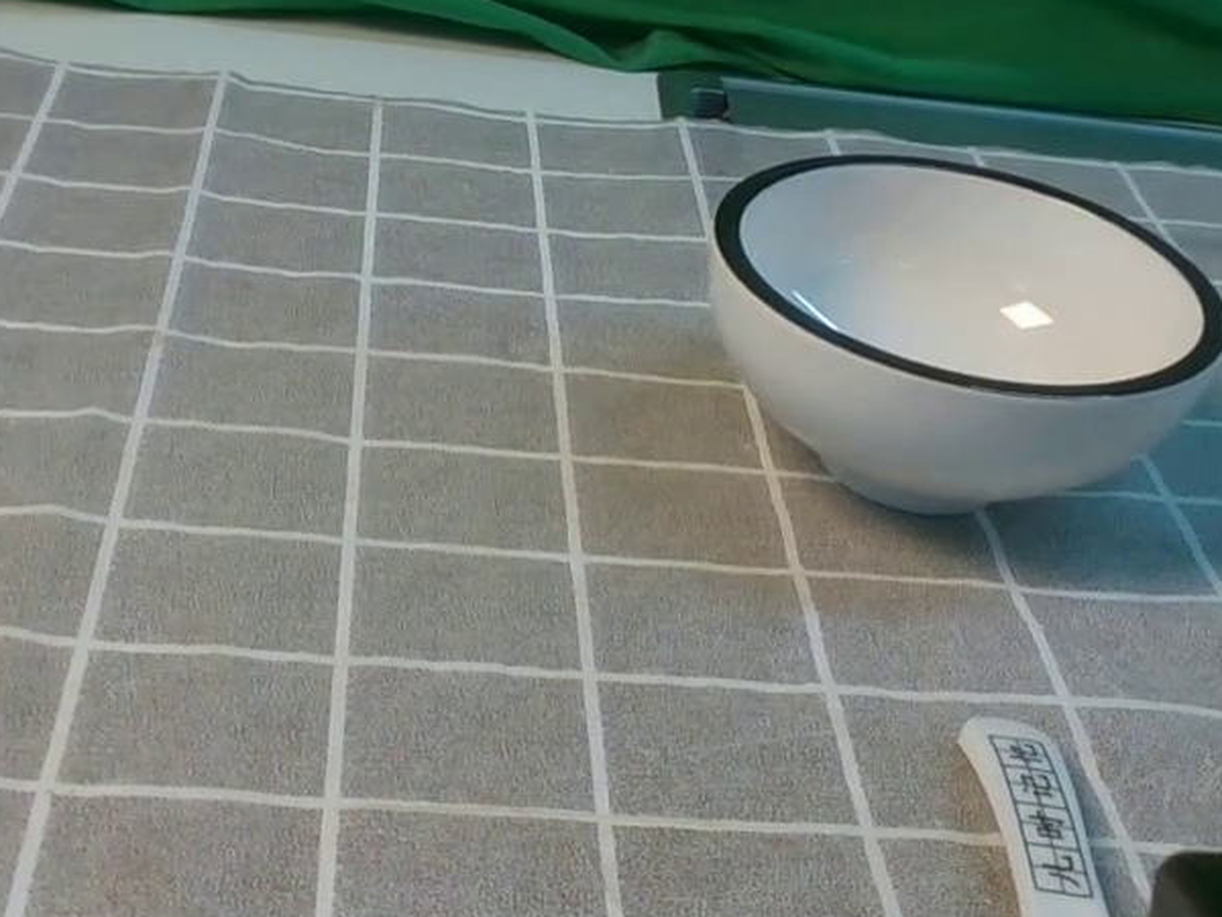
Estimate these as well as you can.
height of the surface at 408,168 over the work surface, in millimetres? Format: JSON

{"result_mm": 0}

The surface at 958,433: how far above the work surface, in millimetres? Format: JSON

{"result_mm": 40}

